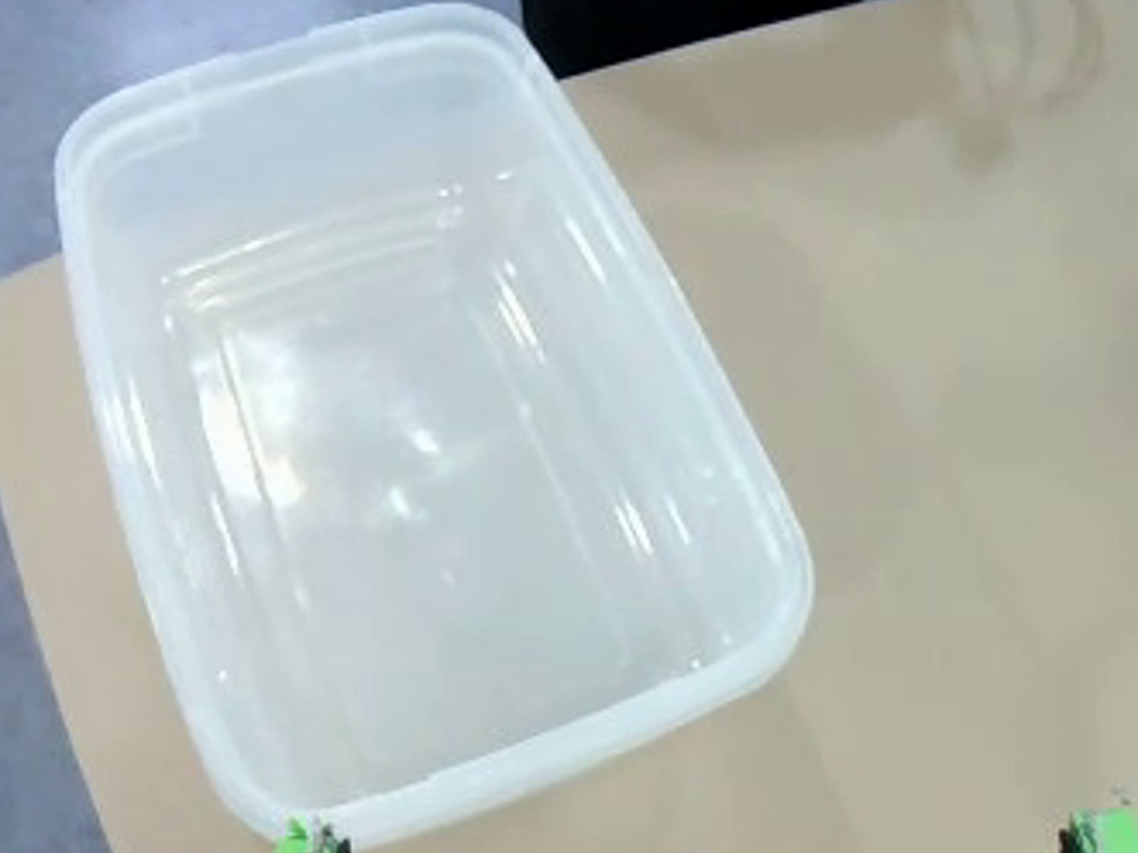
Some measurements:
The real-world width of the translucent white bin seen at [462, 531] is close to 21.2 cm.
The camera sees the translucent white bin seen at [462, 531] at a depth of 51.6 cm.
